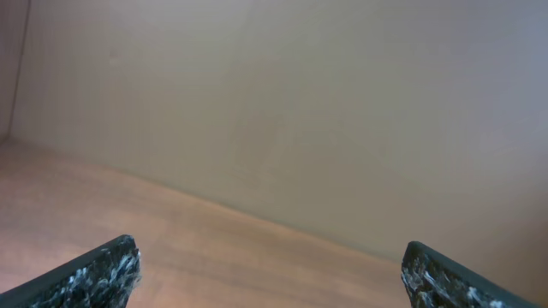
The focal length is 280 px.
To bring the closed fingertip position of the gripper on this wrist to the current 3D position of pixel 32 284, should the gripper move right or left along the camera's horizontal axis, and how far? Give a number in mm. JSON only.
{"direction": "left", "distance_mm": 52}

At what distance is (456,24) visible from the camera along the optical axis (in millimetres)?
572

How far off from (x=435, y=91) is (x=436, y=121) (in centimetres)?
6.9

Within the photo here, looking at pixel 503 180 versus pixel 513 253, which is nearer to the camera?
pixel 503 180

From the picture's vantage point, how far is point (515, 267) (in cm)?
72.2

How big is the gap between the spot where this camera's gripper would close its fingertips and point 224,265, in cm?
43.4

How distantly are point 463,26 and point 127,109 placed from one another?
2.427 ft

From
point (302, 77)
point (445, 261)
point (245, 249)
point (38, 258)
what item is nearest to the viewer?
point (445, 261)

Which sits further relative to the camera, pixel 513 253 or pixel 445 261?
pixel 513 253

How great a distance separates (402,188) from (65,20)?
0.82 metres

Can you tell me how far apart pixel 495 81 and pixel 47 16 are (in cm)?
95.5

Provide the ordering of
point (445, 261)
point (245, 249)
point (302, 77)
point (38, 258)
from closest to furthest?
1. point (445, 261)
2. point (38, 258)
3. point (245, 249)
4. point (302, 77)

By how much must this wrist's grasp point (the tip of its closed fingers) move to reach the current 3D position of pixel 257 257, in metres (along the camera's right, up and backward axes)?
(-0.033, -0.169, -0.449)

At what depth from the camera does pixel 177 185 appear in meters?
0.65

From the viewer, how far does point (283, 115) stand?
61.7 centimetres

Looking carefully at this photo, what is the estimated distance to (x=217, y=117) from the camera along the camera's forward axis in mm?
616

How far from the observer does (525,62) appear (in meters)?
0.59

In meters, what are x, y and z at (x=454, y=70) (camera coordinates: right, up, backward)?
(0.389, 0.182, -0.596)

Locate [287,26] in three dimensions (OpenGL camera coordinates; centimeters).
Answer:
(2.6, 26.5, -57.1)

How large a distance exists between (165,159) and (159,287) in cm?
31.6

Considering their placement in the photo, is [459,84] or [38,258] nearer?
[38,258]

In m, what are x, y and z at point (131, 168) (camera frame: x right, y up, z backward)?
(-0.332, -0.031, -0.642)

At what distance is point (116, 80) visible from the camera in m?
0.59

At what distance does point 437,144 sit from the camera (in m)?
0.64

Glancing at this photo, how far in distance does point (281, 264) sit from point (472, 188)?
0.50 meters

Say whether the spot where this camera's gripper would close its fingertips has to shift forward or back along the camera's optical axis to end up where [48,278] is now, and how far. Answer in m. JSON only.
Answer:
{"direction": "back", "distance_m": 0.032}

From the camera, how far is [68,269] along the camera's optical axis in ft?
0.22
